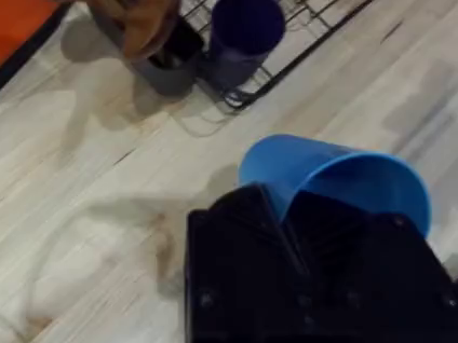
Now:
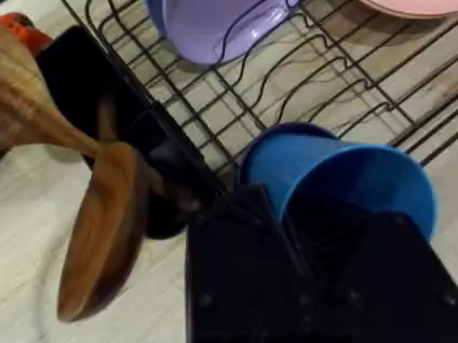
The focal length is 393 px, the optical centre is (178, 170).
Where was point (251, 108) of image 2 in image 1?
hidden
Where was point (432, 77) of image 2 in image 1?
out of view
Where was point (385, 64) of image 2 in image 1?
out of view
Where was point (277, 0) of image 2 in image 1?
out of view
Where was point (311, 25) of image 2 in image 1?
out of view
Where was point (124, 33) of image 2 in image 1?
out of view
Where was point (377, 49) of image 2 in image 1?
out of view
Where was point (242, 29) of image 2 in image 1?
out of view
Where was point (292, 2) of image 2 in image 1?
out of view
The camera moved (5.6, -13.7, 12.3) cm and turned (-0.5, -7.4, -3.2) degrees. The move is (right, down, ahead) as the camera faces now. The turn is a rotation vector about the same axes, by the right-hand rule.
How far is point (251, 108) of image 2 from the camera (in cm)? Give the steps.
Same point in image 1: hidden, so can't triangulate
Estimated depth: about 37.7 cm
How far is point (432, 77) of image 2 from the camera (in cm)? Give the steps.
Same point in image 1: out of view, so can't triangulate
Estimated depth: about 38.4 cm
